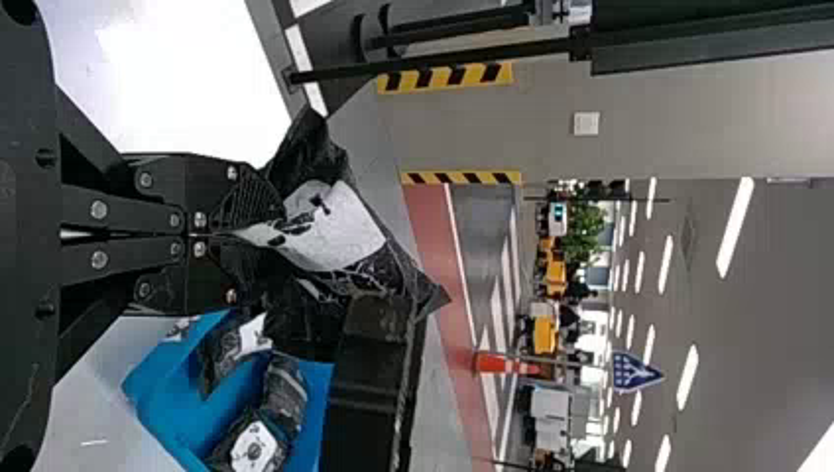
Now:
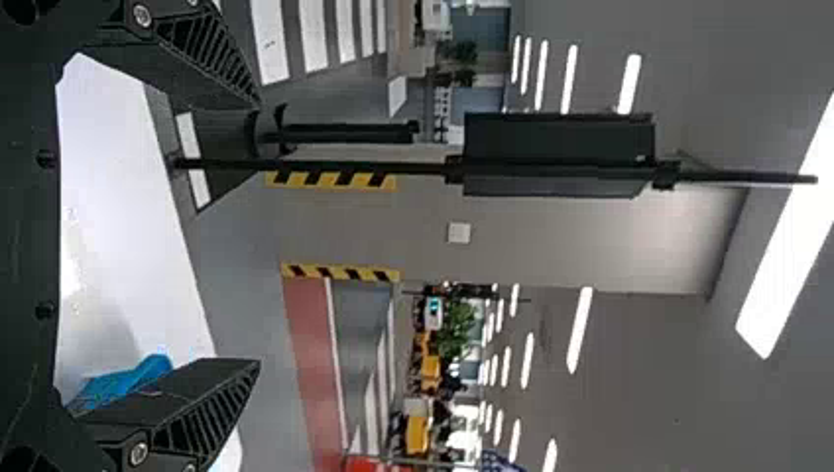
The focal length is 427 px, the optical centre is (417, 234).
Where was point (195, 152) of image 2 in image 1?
[307, 65]
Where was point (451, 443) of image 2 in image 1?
[579, 345]
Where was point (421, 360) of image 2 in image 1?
[546, 266]
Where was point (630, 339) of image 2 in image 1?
[805, 237]
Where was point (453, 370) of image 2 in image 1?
[580, 276]
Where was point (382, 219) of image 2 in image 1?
[499, 116]
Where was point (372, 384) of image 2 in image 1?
[497, 288]
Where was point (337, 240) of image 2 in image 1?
[453, 144]
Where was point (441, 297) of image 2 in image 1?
[566, 202]
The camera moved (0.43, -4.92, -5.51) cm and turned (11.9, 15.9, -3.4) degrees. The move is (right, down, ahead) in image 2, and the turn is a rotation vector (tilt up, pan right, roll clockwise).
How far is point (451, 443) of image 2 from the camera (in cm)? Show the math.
In image 1: (579, 345)
Lens distortion: small
With the camera's turn undone = (579, 345) rotated by (-11.9, -15.9, 3.4) degrees = (451, 443)
Parallax in x = 451 - 451 = 0 px, too small to triangulate
Depth ≈ 924.6 cm
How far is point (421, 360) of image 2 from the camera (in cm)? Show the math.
In image 1: (546, 266)
Lens distortion: small
With the camera's turn undone = (546, 266) rotated by (-11.9, -15.9, 3.4) degrees = (421, 359)
Parallax in y = 359 - 360 = -1 px, too small to triangulate
Depth ≈ 900.8 cm
